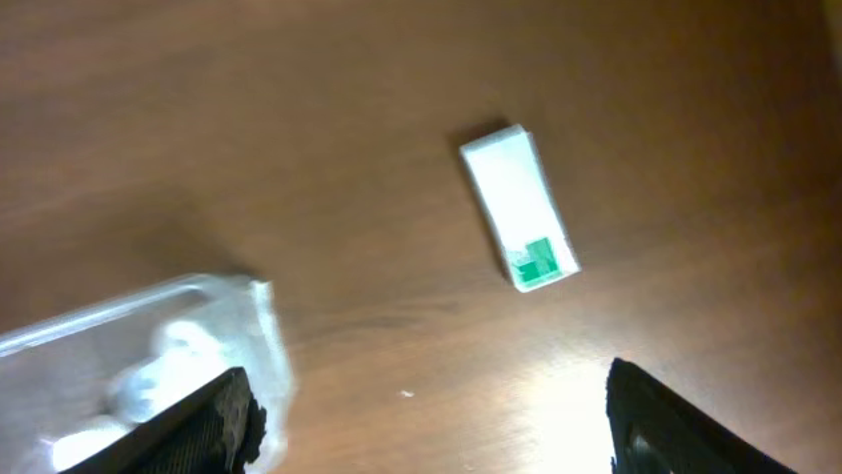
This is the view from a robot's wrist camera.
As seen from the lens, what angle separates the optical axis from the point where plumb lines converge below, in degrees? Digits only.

4

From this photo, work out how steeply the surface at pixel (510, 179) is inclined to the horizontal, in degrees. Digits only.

3

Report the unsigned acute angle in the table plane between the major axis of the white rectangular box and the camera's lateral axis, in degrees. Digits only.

69

